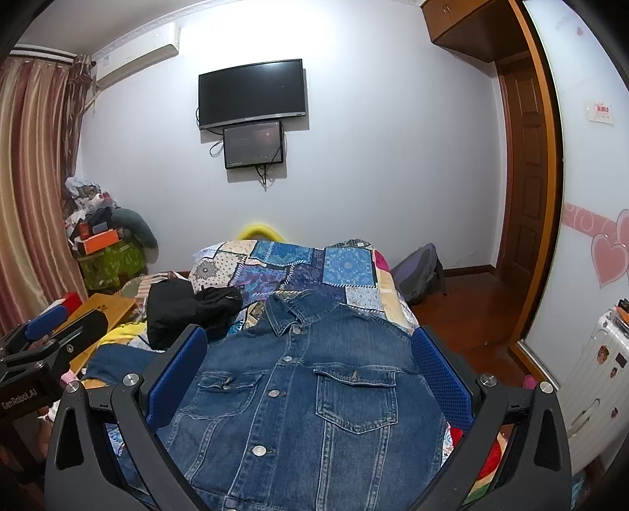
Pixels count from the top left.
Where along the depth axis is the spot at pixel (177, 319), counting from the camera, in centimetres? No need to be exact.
55 centimetres.
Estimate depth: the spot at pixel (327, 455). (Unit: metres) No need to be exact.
0.21 metres.
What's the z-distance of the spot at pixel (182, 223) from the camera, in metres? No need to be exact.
1.65 metres.
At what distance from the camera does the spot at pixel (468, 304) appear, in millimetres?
1474 millimetres.
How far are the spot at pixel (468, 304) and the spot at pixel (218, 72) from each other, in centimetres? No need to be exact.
241 centimetres.
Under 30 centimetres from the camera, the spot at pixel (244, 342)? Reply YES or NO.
NO.
